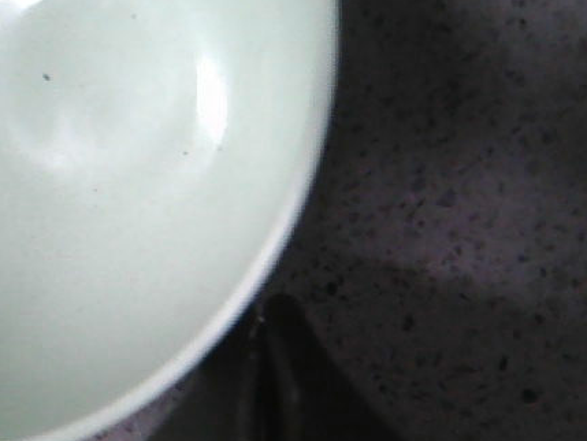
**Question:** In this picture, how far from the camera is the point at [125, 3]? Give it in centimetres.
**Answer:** 14.7 cm

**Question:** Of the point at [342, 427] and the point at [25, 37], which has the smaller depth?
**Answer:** the point at [342, 427]

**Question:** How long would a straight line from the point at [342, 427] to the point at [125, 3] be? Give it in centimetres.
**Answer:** 10.9 cm

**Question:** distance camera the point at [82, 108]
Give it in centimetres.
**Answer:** 15.1 cm

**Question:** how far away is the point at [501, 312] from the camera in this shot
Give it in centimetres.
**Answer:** 14.3 cm

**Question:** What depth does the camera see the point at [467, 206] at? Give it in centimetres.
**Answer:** 14.4 cm

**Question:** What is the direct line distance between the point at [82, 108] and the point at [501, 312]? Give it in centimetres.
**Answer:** 10.1 cm

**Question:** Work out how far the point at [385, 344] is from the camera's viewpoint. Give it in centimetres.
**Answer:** 14.8 cm

